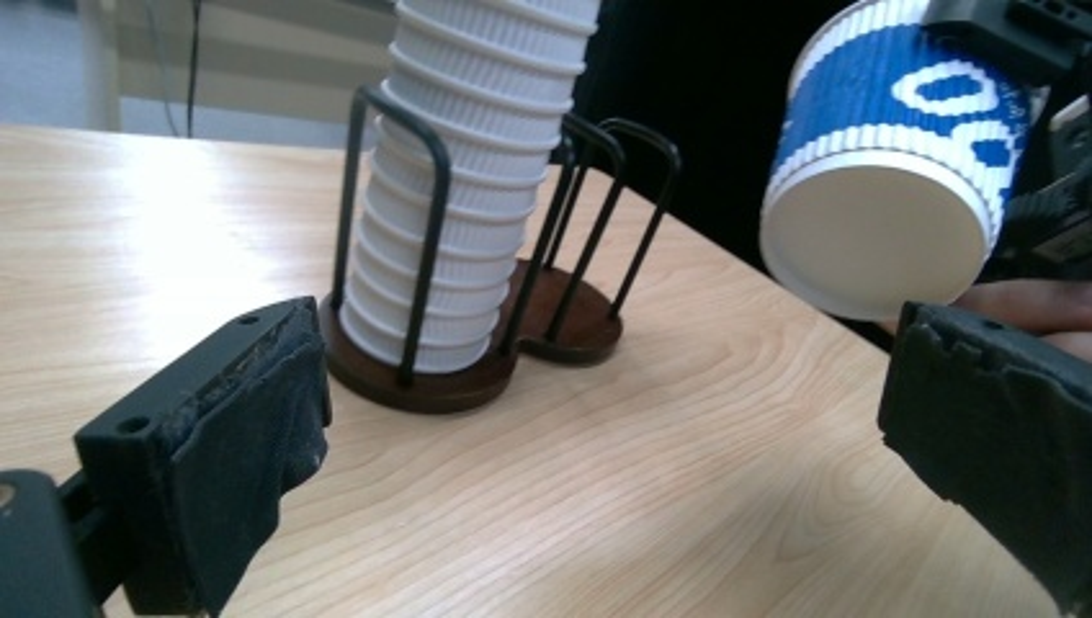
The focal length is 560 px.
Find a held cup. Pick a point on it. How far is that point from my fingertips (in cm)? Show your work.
Where the fingertips would meet: pixel (593, 346), depth: about 11.4 cm
Held cup: pixel (889, 166), depth: about 13.9 cm
Ahead = object depth - fingertip depth = 13.9 - 11.4 = 2.5 cm
Right of the fingertips: about 7.7 cm
Down from the fingertips: about -4.3 cm
Total distance = sqrt(ahead^2 + right^2 + down^2) = sqrt(2.5^2 + 7.7^2 + (-4.3)^2) = 9.2 cm
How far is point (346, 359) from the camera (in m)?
0.260
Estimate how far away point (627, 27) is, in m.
1.436
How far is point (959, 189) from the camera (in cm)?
13.7
